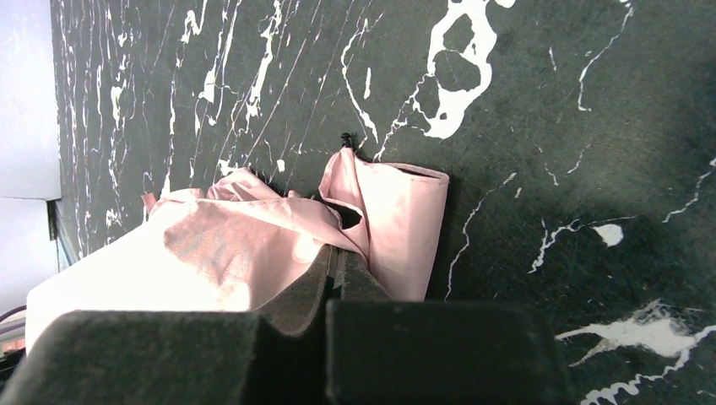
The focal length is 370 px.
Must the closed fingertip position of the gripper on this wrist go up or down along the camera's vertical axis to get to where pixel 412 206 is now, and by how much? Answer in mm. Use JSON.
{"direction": "up", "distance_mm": 18}

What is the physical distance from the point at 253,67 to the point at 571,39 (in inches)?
5.63

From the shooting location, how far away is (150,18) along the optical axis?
10.18 inches

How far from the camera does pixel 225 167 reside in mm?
216

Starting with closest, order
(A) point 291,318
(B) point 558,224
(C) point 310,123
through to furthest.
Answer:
1. (A) point 291,318
2. (B) point 558,224
3. (C) point 310,123

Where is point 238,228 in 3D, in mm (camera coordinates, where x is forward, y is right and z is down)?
(143, -47, 9)

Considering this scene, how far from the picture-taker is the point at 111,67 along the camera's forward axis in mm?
334

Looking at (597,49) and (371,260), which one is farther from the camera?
(371,260)

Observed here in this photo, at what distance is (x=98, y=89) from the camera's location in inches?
14.62

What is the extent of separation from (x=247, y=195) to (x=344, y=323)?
0.529ft

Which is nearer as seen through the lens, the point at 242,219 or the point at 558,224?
the point at 558,224

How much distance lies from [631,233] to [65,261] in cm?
87.0

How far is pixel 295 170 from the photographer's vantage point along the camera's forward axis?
0.172m

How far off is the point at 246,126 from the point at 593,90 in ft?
0.523

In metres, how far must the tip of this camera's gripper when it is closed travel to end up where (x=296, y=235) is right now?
0.019

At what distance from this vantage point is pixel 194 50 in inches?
8.71

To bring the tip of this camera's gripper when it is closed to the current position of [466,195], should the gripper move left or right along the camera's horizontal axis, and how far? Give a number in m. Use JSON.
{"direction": "right", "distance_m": 0.042}

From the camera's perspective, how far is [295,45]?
160 millimetres

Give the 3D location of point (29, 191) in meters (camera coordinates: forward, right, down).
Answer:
(0.631, -0.574, -0.025)

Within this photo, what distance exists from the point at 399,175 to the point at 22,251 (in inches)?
34.71

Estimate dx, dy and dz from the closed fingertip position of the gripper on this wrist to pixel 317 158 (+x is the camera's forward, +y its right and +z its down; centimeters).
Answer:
(1.1, -1.0, -3.9)

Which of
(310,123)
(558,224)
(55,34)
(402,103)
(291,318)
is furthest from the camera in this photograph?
(55,34)

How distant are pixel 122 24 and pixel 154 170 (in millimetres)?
123

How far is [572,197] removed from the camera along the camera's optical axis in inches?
3.75

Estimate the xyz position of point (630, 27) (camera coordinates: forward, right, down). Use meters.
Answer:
(0.082, 0.062, -0.041)

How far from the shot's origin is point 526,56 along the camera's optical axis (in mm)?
98

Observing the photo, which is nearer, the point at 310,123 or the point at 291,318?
the point at 291,318
